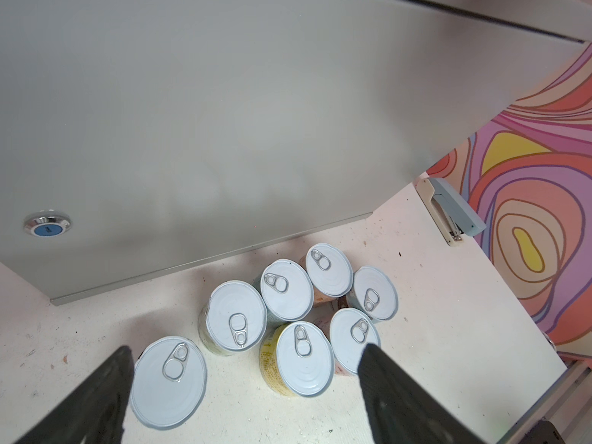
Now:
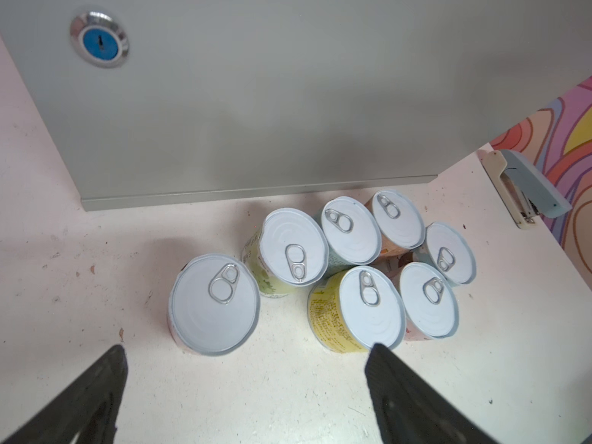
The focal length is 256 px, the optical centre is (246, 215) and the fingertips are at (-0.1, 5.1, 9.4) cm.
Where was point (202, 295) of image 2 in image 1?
[157, 377]
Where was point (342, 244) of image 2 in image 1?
[279, 305]
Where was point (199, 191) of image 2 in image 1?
[157, 270]
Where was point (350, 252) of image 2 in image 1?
[286, 311]
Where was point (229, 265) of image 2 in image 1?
[180, 345]
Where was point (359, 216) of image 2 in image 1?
[294, 275]
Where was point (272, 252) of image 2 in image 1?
[217, 324]
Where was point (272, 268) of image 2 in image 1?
[218, 339]
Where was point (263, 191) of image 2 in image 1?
[215, 257]
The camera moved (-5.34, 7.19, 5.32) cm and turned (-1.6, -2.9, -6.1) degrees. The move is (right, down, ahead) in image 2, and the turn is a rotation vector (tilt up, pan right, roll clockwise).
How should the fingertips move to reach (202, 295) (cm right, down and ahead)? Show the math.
Match in image 1: (157, 377)
Lens distortion: small, but non-square pixels can throw off triangulation
Depth ≈ 20.6 cm
Right of the camera ≈ -3.6 cm
Down from the camera ≈ 6.0 cm
Offset = (right, down, depth) - fingertips = (-3.6, 6.0, 20.6) - (-0.1, 5.1, 9.4) = (-3.5, 0.9, 11.2) cm
Is that point where the fingertips would close? no
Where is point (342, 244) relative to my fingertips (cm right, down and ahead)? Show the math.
Match in image 1: (279, 305)
Lens distortion: small
Corrected for the turn = (279, 305) rotated by (1.6, 2.9, 6.1) degrees = (282, 301)
Disparity in x = 282 - 342 = -60 px
Pixels from centre = 282 - 246 = 36 px
Depth = (focal length × move right - pixels from centre × move ahead) / disparity = (256 × (-5.34) - 36 × 5.32) / (-60) = (-1367.04 - 191.52) / (-60) = -1558.56 / (-60) = 26.0 cm
Right of the camera ≈ 9.8 cm
Down from the camera ≈ 2.7 cm
Offset = (right, down, depth) - fingertips = (9.8, 2.7, 26.0) - (-0.1, 5.1, 9.4) = (9.9, -2.4, 16.6) cm
Is that point where the fingertips would close? no
